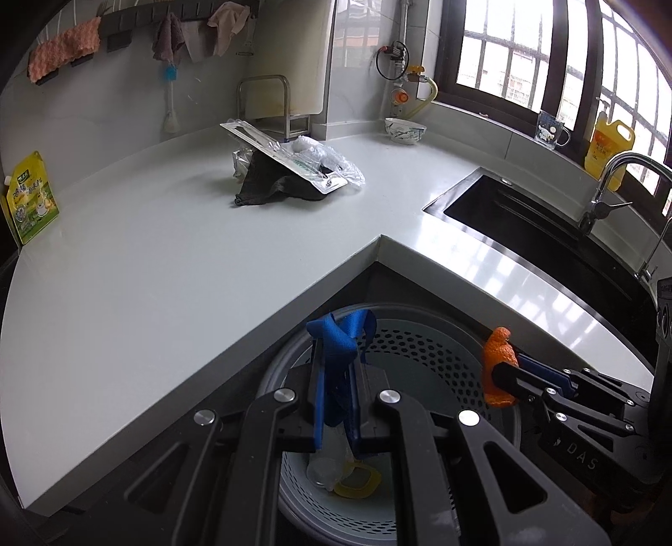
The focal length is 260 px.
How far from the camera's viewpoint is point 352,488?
31.5cm

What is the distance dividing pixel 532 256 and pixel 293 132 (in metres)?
0.67

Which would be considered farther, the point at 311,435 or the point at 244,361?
the point at 244,361

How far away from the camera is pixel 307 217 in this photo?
280mm

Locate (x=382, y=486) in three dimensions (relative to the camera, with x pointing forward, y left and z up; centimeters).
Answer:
(32.4, -7.7, -34.0)

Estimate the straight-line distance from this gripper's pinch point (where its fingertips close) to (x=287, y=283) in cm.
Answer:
9.1

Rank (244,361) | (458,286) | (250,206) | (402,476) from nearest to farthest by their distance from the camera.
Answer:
1. (402,476)
2. (244,361)
3. (458,286)
4. (250,206)

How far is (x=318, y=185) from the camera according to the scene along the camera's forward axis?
0.942 feet

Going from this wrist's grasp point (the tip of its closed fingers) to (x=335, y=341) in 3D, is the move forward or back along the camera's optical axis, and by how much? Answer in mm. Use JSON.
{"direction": "back", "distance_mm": 29}

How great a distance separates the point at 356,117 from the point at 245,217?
525mm

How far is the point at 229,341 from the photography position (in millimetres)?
161

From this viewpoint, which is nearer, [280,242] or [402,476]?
[402,476]

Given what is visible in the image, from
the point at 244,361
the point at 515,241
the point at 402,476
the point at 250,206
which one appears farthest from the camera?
the point at 515,241

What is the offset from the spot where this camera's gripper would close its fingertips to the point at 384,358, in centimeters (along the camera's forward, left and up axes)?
(21.0, -6.6, -7.2)

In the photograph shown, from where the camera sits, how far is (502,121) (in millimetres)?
559

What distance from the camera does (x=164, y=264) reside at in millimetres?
208

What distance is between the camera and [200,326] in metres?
0.17

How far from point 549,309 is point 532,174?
1.812ft

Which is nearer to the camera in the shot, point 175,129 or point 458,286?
point 458,286

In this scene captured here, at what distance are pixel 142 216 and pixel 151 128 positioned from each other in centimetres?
35.5

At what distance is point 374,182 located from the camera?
0.38 m

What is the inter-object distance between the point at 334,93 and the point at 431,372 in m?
0.61

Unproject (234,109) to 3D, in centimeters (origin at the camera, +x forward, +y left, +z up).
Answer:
(55.4, 28.1, 47.6)

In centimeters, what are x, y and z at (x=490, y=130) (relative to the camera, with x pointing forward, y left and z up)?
(54.1, -43.7, 42.8)

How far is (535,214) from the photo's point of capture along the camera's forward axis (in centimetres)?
48.1

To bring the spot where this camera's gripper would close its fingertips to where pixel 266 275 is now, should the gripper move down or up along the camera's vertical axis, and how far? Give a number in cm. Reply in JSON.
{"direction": "up", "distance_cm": 4.0}

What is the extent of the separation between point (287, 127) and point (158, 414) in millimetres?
569
